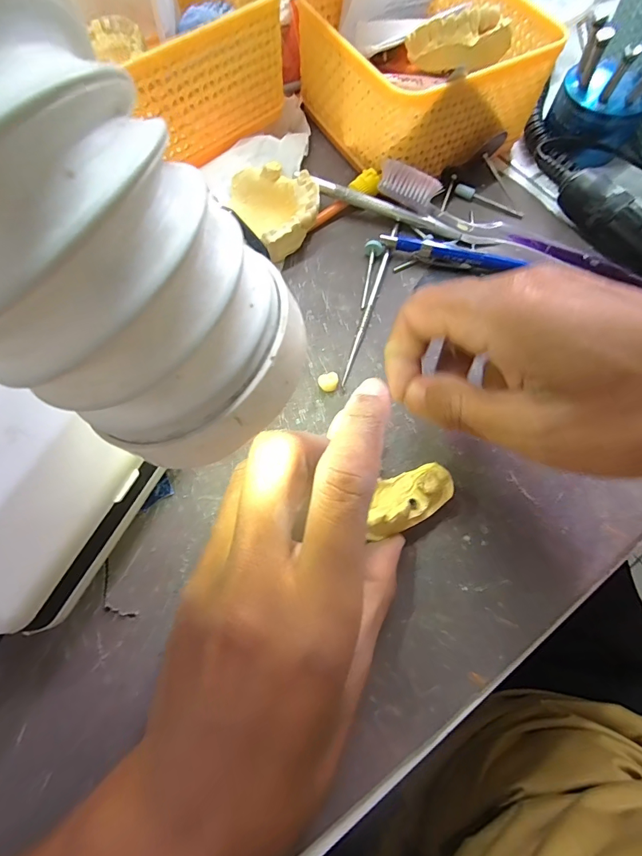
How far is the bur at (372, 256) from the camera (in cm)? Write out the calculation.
Edges: (370, 239), (364, 308)
Real span ≈ 4.3 cm
Apparent span = √((370 − 364)² + (308 − 239)²) = 69 px
Focal length ≈ 400 px
Depth = focal length × real span / apparent span = 400 × 4.3 / 69 = 24.9 cm
